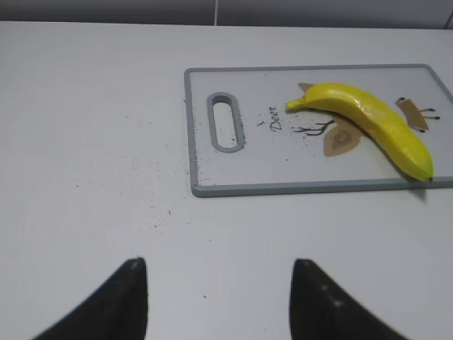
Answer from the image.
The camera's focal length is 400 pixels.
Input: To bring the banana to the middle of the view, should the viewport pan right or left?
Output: Right
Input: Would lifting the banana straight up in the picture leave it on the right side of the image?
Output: Yes
